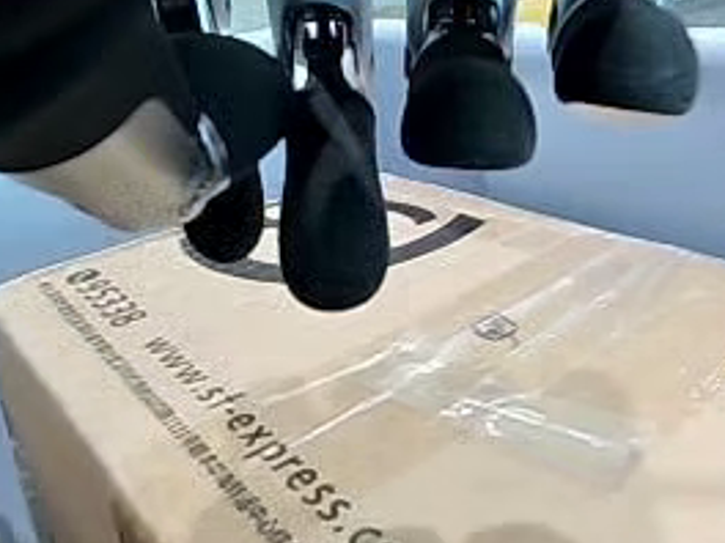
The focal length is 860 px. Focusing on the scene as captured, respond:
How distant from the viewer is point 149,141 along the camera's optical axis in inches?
3.66

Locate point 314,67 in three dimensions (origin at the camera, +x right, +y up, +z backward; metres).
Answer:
(-0.008, 0.034, -0.140)

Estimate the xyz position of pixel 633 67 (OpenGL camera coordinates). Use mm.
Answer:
(40, 30, -125)

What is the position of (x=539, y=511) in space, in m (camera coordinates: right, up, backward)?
(0.035, -0.046, -0.173)

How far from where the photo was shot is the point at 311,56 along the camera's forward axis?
14.1cm

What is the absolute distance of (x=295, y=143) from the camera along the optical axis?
133mm

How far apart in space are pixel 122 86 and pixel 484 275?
0.174m

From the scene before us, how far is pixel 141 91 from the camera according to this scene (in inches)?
3.27

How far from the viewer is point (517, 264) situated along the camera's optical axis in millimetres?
245

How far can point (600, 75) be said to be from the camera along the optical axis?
0.126 meters

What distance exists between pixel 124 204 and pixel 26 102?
1.36 inches

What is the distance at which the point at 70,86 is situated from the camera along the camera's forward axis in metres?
0.070

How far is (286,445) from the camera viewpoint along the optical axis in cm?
19.2

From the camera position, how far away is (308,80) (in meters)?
0.138
